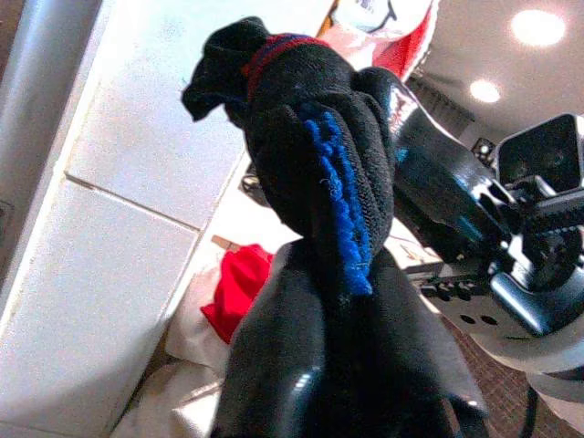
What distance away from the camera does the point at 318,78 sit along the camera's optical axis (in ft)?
0.322

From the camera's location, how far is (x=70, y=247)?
1.016ft

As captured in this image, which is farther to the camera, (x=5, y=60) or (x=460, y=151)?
(x=5, y=60)

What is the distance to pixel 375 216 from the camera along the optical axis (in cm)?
7.2

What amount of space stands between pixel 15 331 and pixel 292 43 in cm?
36.2

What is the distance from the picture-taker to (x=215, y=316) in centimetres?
36.7

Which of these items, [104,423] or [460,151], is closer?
[460,151]

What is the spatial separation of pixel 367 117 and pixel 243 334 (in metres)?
0.054

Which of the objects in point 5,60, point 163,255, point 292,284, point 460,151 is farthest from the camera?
point 163,255

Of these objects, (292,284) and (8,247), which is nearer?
(292,284)

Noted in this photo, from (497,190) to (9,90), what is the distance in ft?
0.978

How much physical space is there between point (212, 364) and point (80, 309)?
0.131 meters

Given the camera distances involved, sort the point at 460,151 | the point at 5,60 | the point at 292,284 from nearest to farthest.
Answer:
the point at 292,284 → the point at 460,151 → the point at 5,60

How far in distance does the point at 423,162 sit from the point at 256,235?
0.476 m

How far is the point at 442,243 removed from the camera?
136 millimetres

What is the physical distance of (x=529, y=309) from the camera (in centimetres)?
12.6

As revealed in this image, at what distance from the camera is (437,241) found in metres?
0.136

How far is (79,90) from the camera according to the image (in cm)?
25.9

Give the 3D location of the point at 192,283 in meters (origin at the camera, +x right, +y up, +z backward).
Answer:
(-0.114, -0.070, -0.406)

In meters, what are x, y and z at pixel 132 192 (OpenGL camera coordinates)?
(-0.136, 0.023, -0.306)

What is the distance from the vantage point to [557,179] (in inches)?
6.01

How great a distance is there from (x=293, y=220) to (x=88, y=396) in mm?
404

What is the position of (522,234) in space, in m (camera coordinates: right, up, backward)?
(0.078, -0.005, -0.127)
